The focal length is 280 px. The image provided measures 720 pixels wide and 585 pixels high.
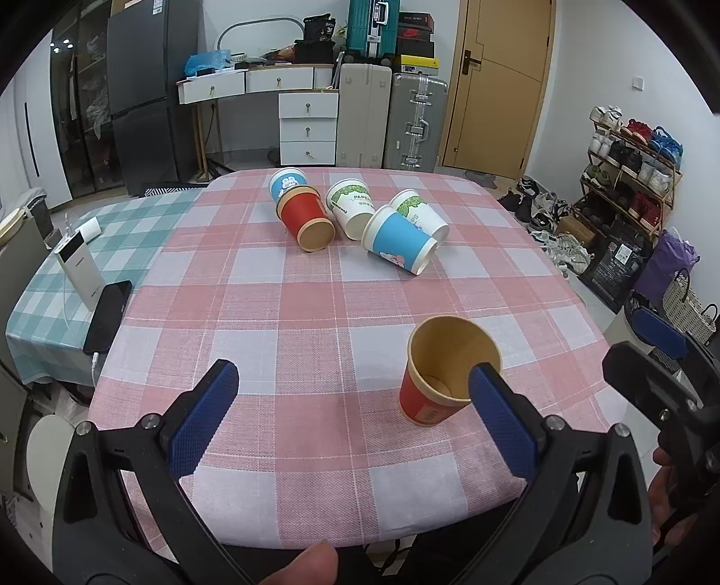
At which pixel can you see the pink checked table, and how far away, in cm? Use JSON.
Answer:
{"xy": [315, 324], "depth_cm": 29.8}

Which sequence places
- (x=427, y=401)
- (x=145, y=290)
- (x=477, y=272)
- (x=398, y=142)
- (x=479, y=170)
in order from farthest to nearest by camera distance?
1. (x=479, y=170)
2. (x=398, y=142)
3. (x=477, y=272)
4. (x=145, y=290)
5. (x=427, y=401)

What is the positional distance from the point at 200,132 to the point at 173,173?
13.64 inches

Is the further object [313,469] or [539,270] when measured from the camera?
[539,270]

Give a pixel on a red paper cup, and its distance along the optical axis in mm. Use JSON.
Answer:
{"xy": [443, 380], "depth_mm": 247}

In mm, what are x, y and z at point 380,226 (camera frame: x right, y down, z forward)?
(35, -73, 347)

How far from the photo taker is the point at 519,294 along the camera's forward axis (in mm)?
359

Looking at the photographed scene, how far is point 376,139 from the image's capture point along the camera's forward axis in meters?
1.536

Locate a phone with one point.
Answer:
[108, 315]

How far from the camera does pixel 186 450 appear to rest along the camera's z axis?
0.209 feet

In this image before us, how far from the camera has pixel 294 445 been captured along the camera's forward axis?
0.659 ft

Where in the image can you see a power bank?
(79, 270)

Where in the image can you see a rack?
(637, 145)

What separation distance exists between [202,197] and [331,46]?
4.518 ft

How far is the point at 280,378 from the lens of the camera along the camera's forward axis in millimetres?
246

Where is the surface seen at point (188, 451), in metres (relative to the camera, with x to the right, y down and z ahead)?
(-0.052, 0.053, 0.064)

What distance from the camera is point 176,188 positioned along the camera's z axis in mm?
1507

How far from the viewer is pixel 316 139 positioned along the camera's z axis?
151.9cm

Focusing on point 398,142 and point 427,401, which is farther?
point 398,142

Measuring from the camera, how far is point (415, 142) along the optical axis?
60.03 inches

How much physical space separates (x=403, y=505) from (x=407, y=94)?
175.4 centimetres

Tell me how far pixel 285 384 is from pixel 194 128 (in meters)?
2.019
